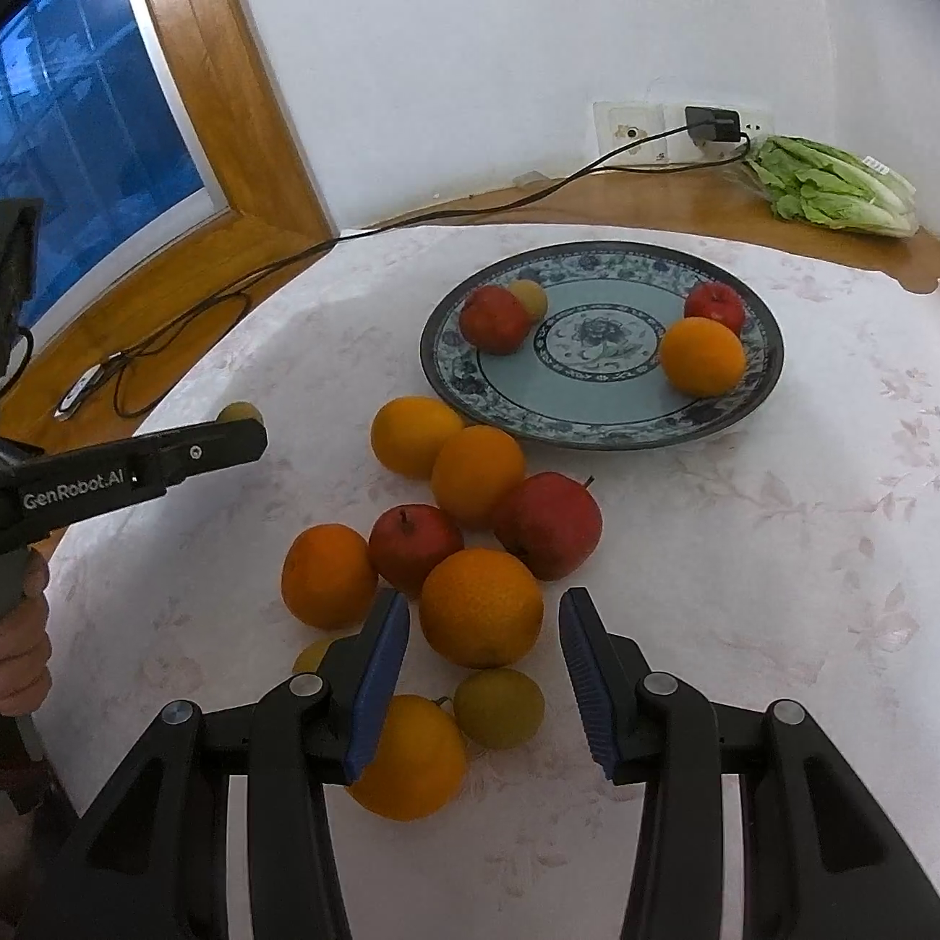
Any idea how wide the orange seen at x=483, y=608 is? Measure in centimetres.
3.4 cm

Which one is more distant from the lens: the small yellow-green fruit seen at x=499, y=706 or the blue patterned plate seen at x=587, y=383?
the blue patterned plate

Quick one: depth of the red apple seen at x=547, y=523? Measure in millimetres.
127 mm

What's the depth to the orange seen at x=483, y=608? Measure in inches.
4.4 in

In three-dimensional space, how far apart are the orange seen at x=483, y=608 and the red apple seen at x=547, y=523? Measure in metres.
0.032 m

